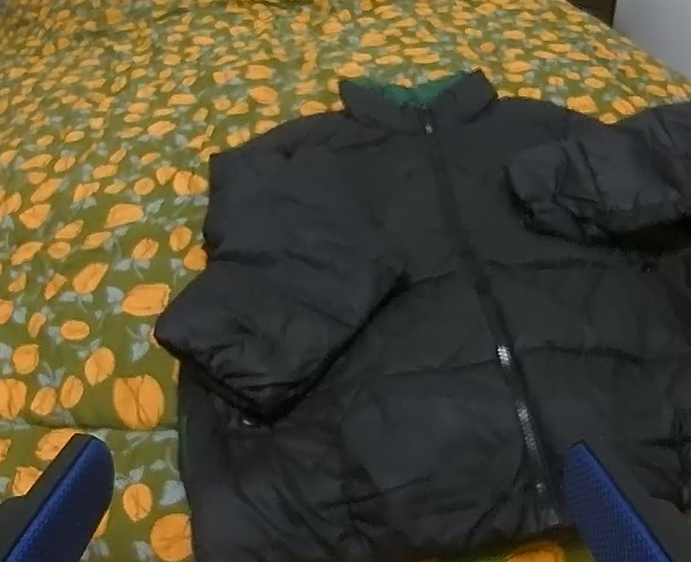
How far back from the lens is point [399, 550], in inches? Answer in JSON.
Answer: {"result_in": 12.1}
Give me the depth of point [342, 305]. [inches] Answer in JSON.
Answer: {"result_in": 16.8}
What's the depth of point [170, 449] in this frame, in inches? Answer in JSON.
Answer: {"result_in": 15.6}
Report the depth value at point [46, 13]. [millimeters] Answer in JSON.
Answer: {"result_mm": 1317}
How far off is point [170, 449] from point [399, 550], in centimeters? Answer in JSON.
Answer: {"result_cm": 19.6}
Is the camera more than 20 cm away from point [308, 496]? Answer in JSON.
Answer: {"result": true}
